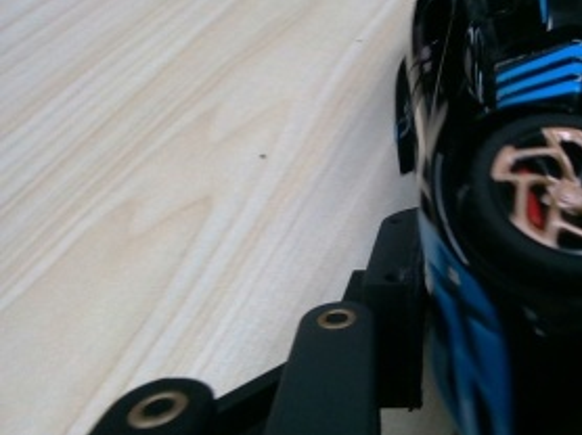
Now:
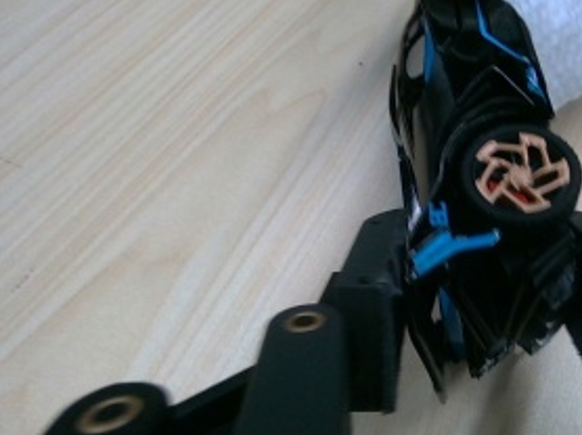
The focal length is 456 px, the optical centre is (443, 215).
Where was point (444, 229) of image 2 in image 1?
moved
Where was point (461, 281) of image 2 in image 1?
moved
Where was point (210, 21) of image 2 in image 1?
[77, 104]
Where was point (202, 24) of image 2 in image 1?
[66, 107]
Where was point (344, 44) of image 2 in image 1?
[245, 129]
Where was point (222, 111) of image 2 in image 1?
[67, 236]
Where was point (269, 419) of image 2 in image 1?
on the gripper
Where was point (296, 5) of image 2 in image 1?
[190, 76]
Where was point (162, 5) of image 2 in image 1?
[19, 83]
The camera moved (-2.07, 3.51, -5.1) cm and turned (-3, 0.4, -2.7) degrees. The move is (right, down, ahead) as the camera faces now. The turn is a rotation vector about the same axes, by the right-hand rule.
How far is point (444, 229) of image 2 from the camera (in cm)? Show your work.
Same point in image 1: it moved, so can't triangulate
Depth by eye ≈ 7.9 cm
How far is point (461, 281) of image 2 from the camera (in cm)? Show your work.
Same point in image 1: it moved, so can't triangulate
Depth by eye ≈ 8.1 cm
